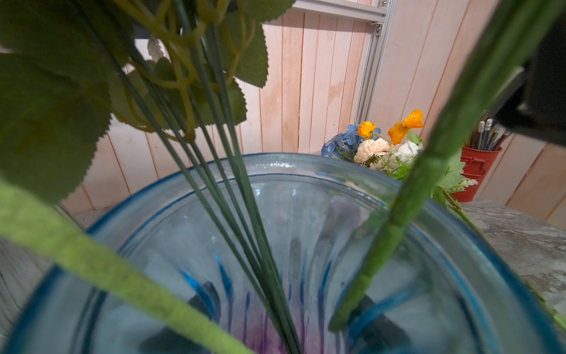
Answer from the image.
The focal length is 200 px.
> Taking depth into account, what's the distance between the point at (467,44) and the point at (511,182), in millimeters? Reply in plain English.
Straight-line distance, the point at (467,44) to the point at (511,182): 314 mm.
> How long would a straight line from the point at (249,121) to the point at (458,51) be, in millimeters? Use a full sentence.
The estimated distance from the point at (458,51) to the point at (249,121) is 540 mm.
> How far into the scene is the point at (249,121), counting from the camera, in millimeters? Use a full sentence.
From the lens, the point at (249,121) is about 534 mm away.
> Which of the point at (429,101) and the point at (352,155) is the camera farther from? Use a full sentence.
Of the point at (429,101) and the point at (352,155), the one sitting further away is the point at (429,101).
